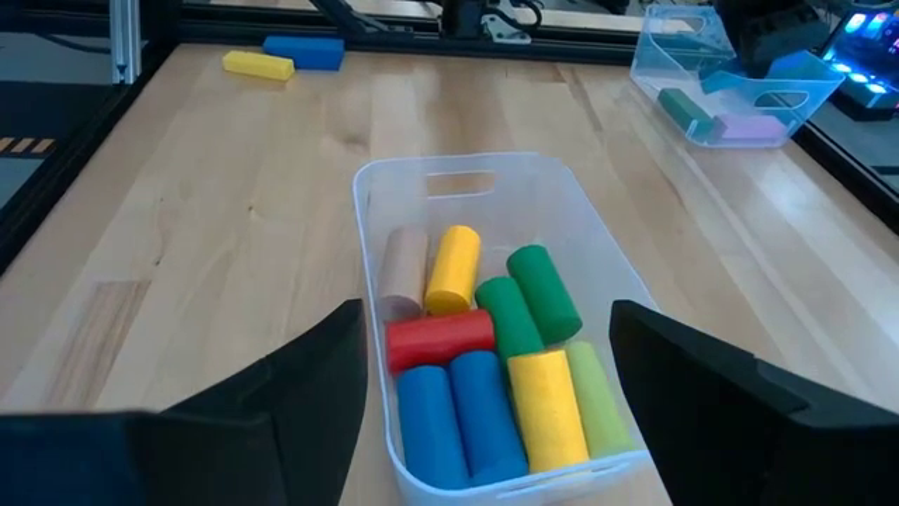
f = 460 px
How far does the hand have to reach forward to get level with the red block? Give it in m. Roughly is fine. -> approx. 0.13 m
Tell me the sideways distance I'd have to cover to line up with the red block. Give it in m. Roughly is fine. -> left 0.02 m
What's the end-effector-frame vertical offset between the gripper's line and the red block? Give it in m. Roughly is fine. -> down 0.08 m
